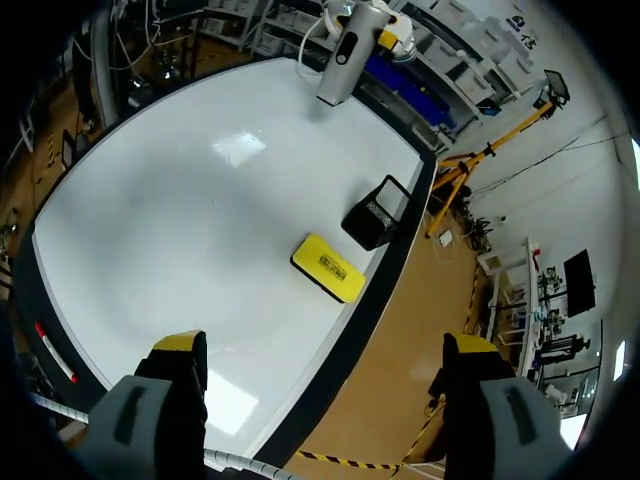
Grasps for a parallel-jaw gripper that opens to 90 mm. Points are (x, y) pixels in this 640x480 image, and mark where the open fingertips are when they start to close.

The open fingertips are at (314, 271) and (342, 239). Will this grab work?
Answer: No

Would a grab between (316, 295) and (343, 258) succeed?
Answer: Yes

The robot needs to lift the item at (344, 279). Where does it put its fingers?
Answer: [[315, 299], [341, 252]]

